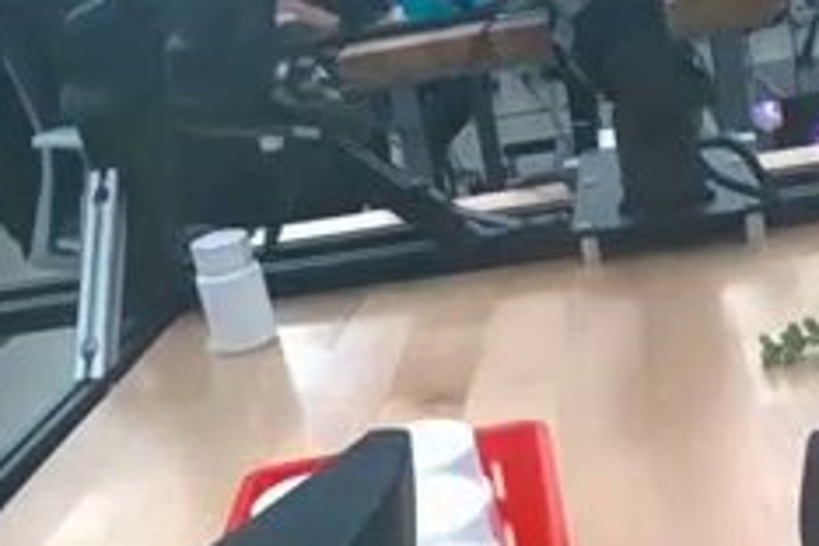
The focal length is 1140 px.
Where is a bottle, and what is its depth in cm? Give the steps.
Pixel: (232, 281)
Endpoints: (222, 234), (244, 351)
Span in pixels = √((244 - 222)² + (351 - 234)²) = 119 px
Actual span ≈ 7.3 cm
Depth = focal length · actual span / span in pixels = 1140 · 7.3 / 119 = 69.9 cm
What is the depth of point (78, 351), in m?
0.708
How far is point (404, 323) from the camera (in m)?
0.699
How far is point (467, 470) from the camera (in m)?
0.347
